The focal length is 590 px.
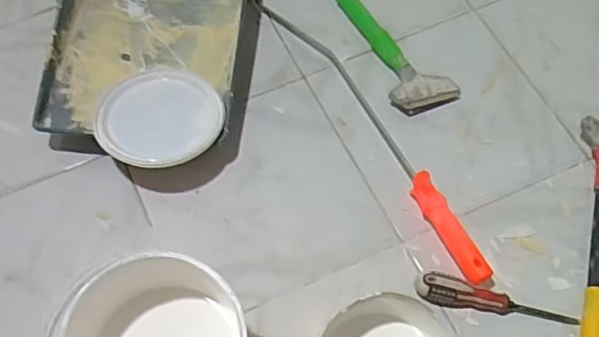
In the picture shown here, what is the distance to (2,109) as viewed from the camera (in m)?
0.897

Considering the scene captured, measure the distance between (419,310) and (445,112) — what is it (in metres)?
0.389

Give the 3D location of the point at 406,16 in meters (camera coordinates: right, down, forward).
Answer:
(0.168, -0.239, 0.999)

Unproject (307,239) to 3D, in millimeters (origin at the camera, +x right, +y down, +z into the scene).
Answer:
(9, 100, 808)

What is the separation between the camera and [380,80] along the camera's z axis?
0.921 m

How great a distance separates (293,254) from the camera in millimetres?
796

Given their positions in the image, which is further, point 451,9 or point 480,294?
point 451,9

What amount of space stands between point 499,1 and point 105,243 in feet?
2.407

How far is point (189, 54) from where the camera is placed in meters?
0.923

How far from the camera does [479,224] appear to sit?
81.4 cm

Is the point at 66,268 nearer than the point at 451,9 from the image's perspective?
Yes

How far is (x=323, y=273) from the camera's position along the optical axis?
0.788m

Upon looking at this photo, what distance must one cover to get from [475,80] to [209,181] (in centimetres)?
43.4

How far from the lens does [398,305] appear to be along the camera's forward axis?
611 mm

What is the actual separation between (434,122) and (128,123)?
1.453ft

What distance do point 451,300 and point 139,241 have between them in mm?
421

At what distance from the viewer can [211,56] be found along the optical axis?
36.38 inches

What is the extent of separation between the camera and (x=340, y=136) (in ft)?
2.907

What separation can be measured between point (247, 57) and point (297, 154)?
198 mm

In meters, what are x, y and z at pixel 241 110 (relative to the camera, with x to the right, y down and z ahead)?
(-0.091, -0.084, 0.901)
